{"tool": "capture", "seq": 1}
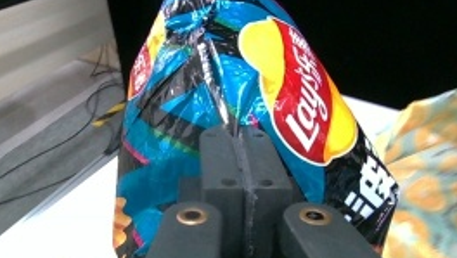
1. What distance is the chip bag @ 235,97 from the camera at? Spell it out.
Twelve centimetres.
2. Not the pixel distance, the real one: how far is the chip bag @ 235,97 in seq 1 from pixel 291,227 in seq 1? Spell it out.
Six centimetres.
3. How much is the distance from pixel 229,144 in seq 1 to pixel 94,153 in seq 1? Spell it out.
One hundred fifty-five centimetres.
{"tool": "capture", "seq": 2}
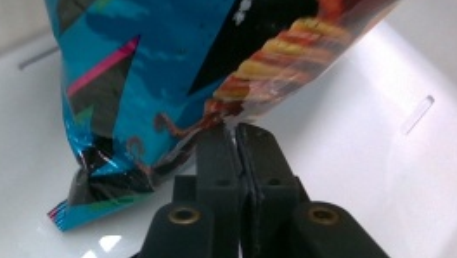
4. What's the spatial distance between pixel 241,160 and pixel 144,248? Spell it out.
Four centimetres.
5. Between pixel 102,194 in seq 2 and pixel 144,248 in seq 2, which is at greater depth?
Pixel 102,194 in seq 2.
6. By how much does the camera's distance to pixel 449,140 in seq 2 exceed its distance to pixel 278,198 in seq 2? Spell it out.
Eleven centimetres.
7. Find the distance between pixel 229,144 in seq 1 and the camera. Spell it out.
Ten centimetres.
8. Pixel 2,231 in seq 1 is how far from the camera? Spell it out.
One hundred seventeen centimetres.
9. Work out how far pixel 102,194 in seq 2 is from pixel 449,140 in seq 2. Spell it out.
Seventeen centimetres.
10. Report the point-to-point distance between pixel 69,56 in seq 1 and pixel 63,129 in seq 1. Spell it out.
Thirty-four centimetres.
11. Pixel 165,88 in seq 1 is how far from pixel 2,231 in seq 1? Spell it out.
One hundred thirty-two centimetres.
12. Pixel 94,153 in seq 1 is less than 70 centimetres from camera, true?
No.
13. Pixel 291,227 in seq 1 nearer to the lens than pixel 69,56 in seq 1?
Yes.
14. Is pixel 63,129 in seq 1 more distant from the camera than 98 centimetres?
Yes.
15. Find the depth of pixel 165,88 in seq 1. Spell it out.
Fourteen centimetres.
